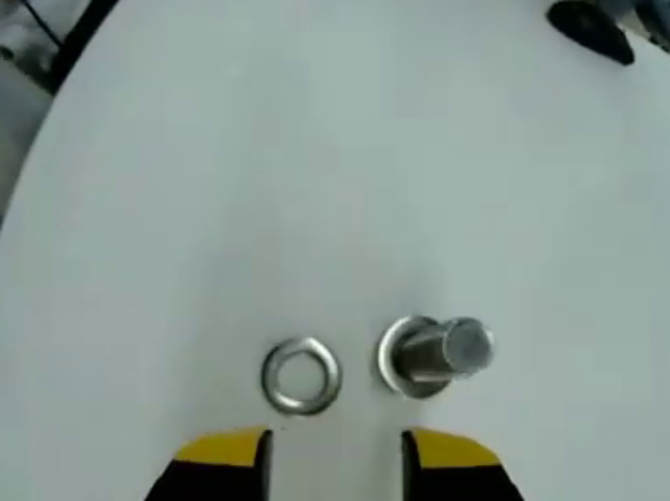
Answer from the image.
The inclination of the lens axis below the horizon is 70 deg.
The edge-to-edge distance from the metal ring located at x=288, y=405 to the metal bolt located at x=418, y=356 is 1.7 cm.
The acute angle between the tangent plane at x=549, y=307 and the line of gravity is 90 deg.
